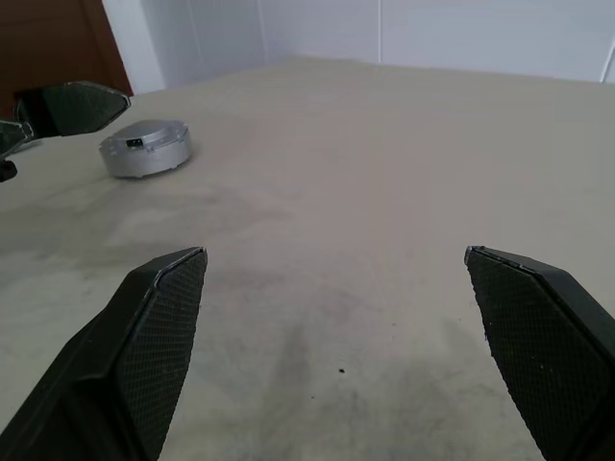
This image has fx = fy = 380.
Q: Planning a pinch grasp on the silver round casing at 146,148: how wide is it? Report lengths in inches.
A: 3.6 inches
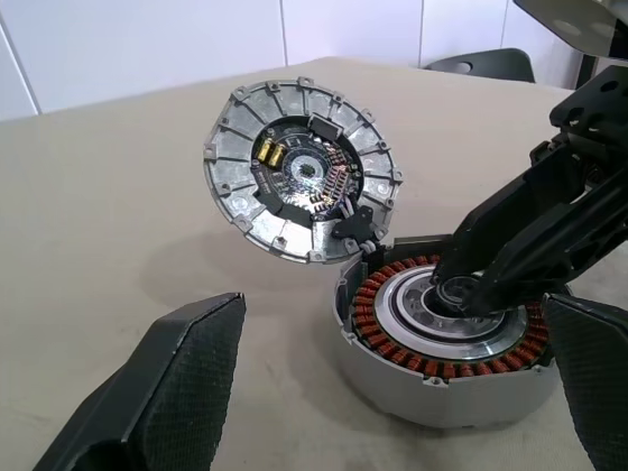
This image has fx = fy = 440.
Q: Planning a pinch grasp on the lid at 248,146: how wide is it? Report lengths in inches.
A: 3.5 inches
